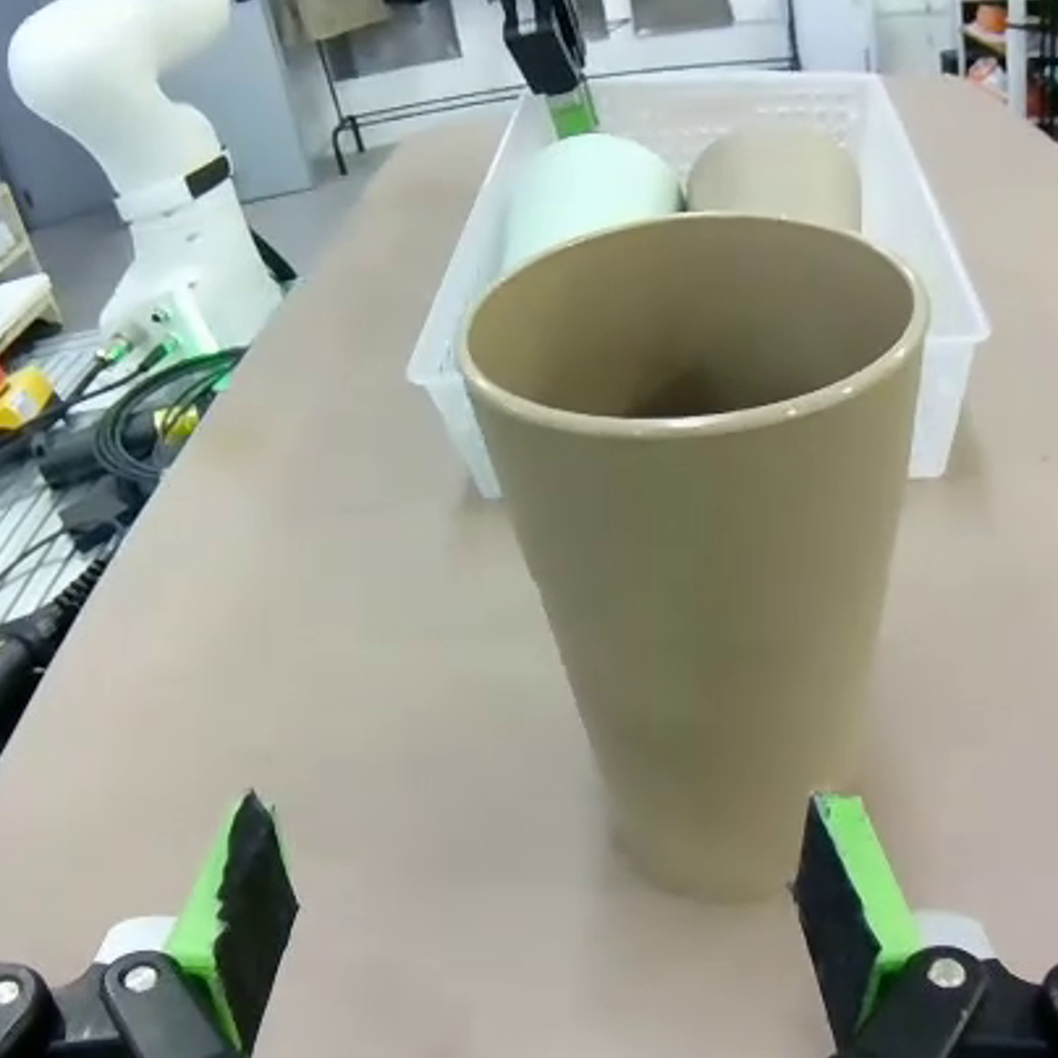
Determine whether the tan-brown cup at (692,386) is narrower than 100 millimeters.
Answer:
yes
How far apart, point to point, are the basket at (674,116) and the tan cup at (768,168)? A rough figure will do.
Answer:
The real-world distance between the basket at (674,116) and the tan cup at (768,168) is approximately 151 millimeters.
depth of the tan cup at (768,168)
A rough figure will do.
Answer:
Looking through the camera, the tan cup at (768,168) is about 391 millimeters away.
